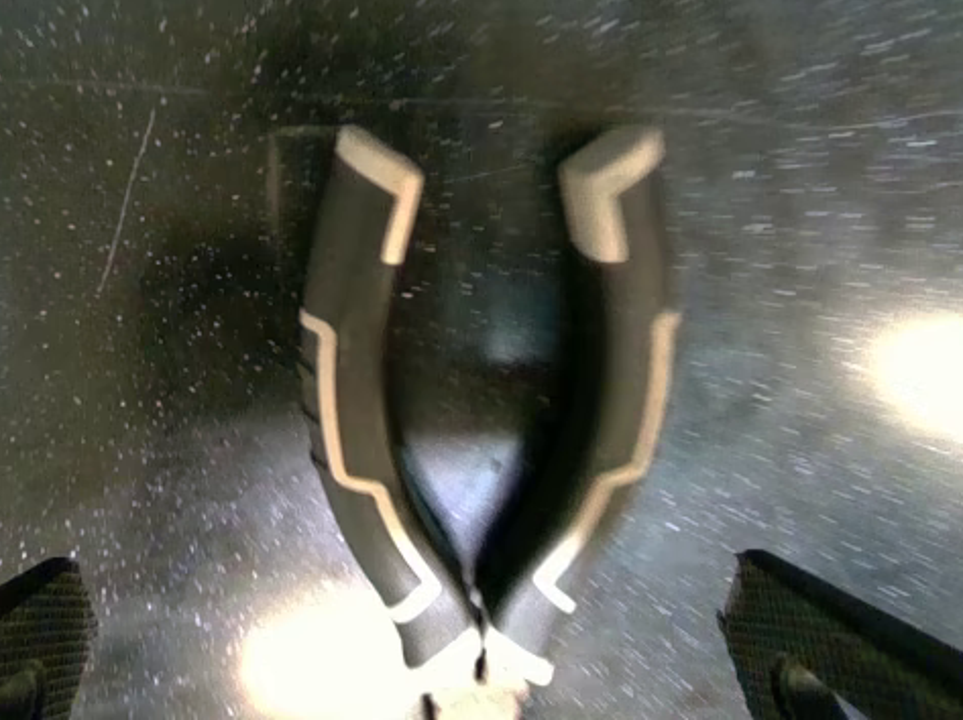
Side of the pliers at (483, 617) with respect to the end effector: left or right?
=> right
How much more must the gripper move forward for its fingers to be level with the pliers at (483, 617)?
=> 1.4 centimeters
